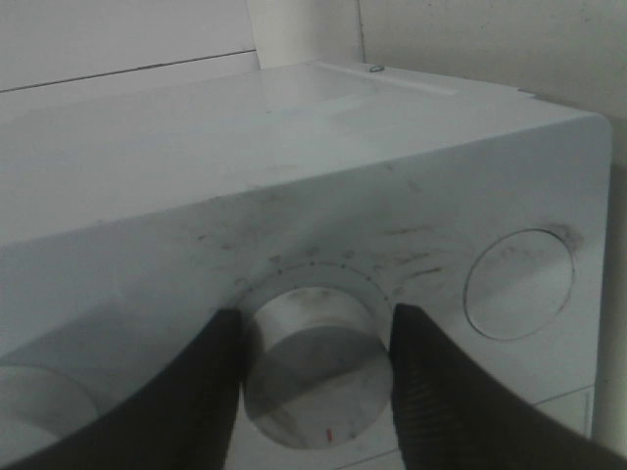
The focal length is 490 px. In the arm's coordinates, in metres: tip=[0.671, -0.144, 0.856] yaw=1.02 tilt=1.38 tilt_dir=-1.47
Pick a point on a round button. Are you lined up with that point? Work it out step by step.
Round button: at (519, 283)
Going straight down, the gripper lands at: (314, 343)
Error right in the picture ≈ -0.007 m, ignoring height (the point only appears right of the landing spot because of the viewpoint)
Error up in the picture ≈ -0.010 m, ignoring height (the point only appears above the landing spot because of the viewpoint)
Picture right, in the arm's axes = (cos(yaw), sin(yaw)) = (cos(1.02), sin(1.02)) = (0.523, 0.852)
Picture up, in the arm's axes = (-sin(yaw), cos(yaw)) = (-0.852, 0.523)
Move = error right × picture right + error up × picture up = -0.007 × (0.523, 0.852) + (-0.010) × (-0.852, 0.523) = (0.005, -0.011) m
New position = tip + move = (0.671, -0.144) + (0.005, -0.011) = (0.676, -0.155) m
Length of the move = √(0.005² + (-0.011)²) = 0.012 m
Lined up (within 0.02 m)? 0.012 < 0.02, so yes
